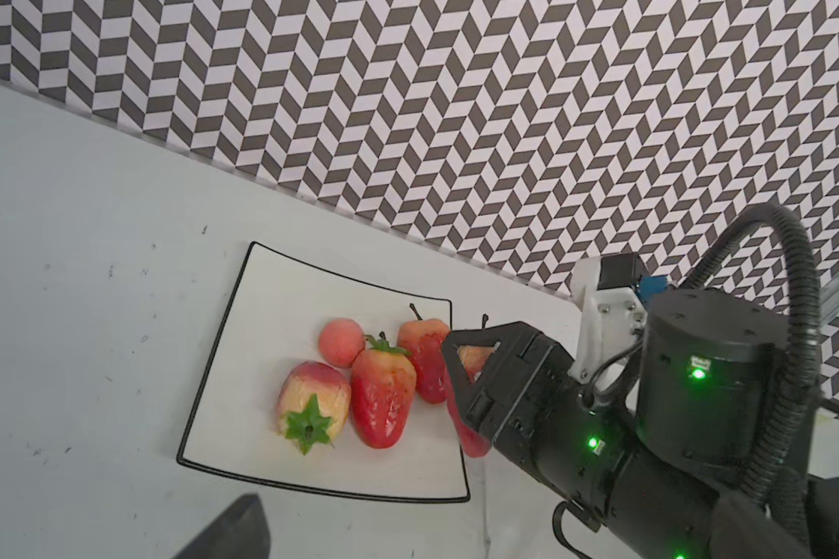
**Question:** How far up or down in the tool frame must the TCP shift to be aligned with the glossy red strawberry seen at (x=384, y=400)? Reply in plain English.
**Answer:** Move 22.6cm down.

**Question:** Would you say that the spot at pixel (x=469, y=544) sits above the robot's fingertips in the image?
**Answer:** No.

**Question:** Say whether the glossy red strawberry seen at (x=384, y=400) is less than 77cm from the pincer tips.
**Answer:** Yes.

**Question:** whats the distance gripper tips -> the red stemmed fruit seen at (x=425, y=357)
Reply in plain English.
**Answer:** Looks like 39.5cm.

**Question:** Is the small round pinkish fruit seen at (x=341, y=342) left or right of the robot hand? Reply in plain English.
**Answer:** Left.

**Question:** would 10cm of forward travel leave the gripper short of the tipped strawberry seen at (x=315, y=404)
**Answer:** Yes.

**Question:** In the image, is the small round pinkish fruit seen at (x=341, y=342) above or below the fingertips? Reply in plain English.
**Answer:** The small round pinkish fruit seen at (x=341, y=342) appears above the fingertips in the image.

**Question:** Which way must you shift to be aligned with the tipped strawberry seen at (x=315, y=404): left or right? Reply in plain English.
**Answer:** That's left.

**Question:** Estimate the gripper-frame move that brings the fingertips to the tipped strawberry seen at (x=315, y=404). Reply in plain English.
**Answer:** Go 12.2cm left, 20.8cm down and 23.7cm forward.

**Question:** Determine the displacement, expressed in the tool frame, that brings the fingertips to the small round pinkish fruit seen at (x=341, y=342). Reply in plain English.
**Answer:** Shift 12.0cm left, 21.5cm down and 31.8cm forward.

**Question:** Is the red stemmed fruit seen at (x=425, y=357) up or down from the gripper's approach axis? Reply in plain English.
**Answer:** It's down in the gripper's frame.

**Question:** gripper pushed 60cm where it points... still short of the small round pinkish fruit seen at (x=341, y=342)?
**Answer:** No.

